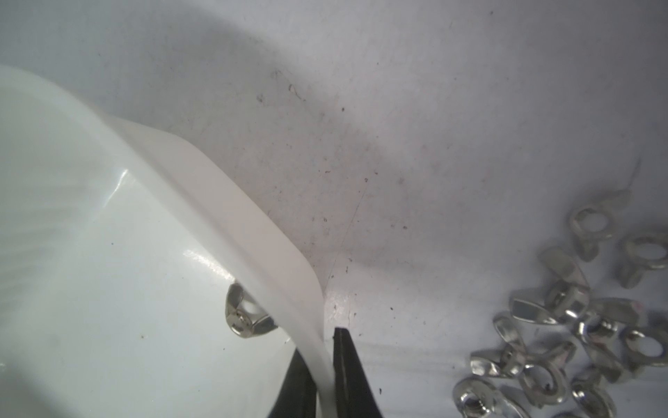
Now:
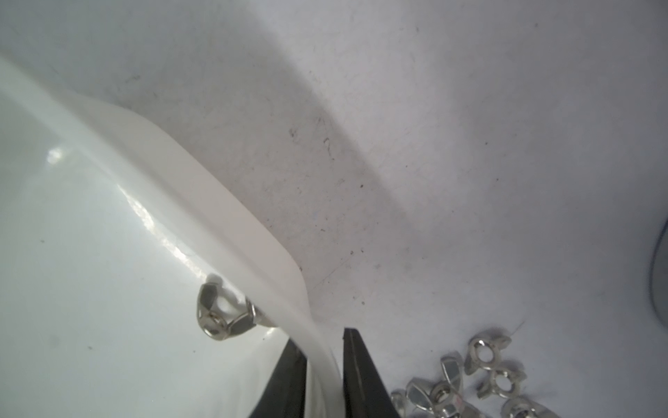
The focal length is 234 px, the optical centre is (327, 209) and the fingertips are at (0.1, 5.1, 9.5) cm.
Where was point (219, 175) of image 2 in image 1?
[221, 169]
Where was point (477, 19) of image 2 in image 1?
out of view
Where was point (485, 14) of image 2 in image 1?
out of view
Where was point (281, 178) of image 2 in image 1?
[269, 144]
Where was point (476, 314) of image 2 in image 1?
[569, 184]
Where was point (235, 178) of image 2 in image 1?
[234, 165]
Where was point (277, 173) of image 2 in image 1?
[264, 141]
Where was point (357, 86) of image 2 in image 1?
[293, 21]
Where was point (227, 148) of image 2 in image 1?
[217, 143]
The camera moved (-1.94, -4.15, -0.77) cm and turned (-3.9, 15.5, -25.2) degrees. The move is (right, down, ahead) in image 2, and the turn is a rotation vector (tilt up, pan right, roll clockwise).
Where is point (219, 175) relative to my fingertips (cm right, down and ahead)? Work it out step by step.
Same point in image 1: (221, 169)
Lens distortion: small
Corrected for the turn = (221, 169) rotated by (3.9, -15.5, 25.2) degrees = (169, 79)
Shift in y = 79 − 175 = -96 px
Pixels from centre = 79 − 209 = -130 px
Depth = (focal length × move down − pixels from centre × move ahead) ÷ shift = (234 × (-4.15) − (-130) × (-0.77)) ÷ (-96) = (-971.1 − 100.1) ÷ (-96) = -1071.2 ÷ (-96) = 11.2 cm
Right of the camera = (x − centre x) × depth ÷ focal length = (219 − 327) × 11.2 ÷ 234 = -5.2 cm
Down from the camera = (y − centre y) × depth ÷ focal length = (175 − 209) × 11.2 ÷ 234 = -1.6 cm
From the fingertips = (right, down, depth) − fingertips = (-5.2, -1.6, 11.2) − (0.1, 5.1, 9.5) = (-5.3, -6.7, 1.7) cm
Between the fingers? no
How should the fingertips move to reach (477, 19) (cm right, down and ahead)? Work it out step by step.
Same point in image 1: out of view, so can't triangulate
Estimated depth ≈ 10.9 cm
Right of the camera ≈ 7.0 cm
Down from the camera ≈ -8.2 cm
From the fingertips = (right, down, depth) − fingertips = (7.0, -8.2, 10.9) − (0.1, 5.1, 9.5) = (6.9, -13.3, 1.4) cm
Between the fingers? no
